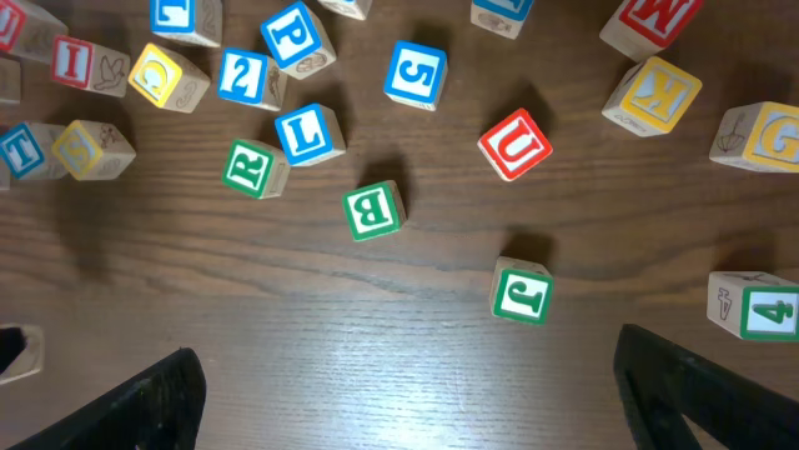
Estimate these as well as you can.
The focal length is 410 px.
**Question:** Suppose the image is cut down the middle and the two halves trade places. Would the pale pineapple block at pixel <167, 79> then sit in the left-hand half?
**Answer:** no

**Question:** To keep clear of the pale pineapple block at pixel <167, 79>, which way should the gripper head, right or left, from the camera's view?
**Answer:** right

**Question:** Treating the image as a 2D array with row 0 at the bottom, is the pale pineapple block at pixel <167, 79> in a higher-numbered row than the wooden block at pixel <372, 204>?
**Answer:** yes

